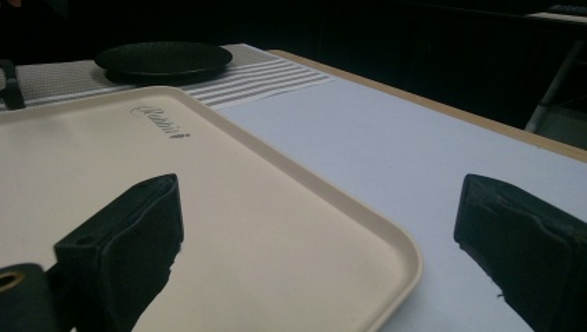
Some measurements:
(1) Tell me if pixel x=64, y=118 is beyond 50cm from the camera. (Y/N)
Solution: N.
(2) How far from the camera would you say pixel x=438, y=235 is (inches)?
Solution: I'd say 8.5in.
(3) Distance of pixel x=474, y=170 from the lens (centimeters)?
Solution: Depth: 29.7cm.
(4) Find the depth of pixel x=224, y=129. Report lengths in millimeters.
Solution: 319mm or so.
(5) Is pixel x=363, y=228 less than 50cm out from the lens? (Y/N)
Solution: Y.
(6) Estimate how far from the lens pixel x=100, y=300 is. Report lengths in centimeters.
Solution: Its depth is about 5.8cm.
